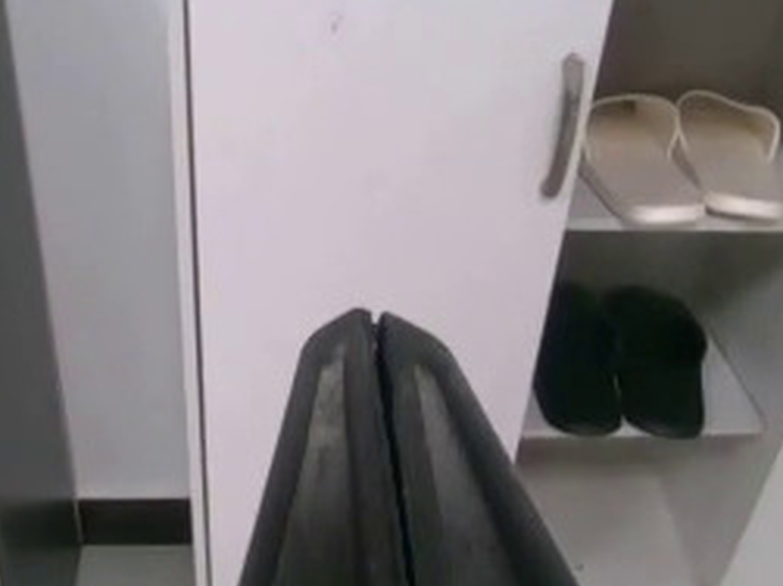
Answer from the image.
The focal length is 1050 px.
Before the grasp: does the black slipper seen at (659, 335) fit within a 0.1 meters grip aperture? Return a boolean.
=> true
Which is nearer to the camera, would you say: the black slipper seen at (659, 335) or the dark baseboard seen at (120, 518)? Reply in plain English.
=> Of the black slipper seen at (659, 335) and the dark baseboard seen at (120, 518), the camera is closer to the black slipper.
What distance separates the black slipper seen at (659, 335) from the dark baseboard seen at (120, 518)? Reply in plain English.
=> Straight-line distance, the black slipper seen at (659, 335) to the dark baseboard seen at (120, 518): 60.3 centimeters.
